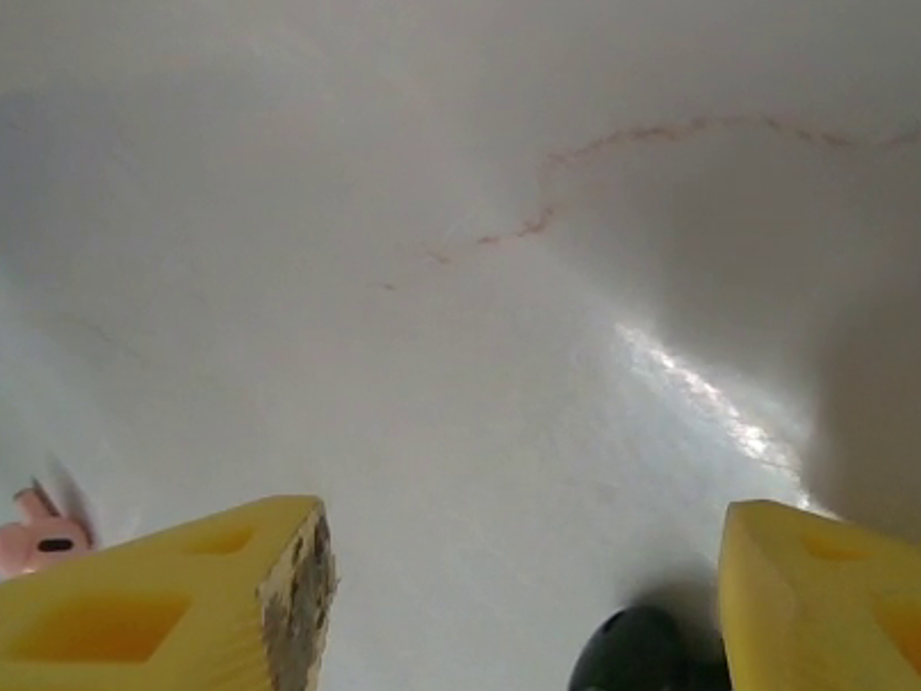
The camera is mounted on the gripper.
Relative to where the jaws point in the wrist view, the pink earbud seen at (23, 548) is 10 centimeters down.
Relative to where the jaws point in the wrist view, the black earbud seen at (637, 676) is 3 centimeters down.
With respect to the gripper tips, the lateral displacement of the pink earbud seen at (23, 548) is 12 centimeters left.
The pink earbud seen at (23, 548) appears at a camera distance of 22 centimeters.
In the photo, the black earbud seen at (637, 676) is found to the right of the gripper.
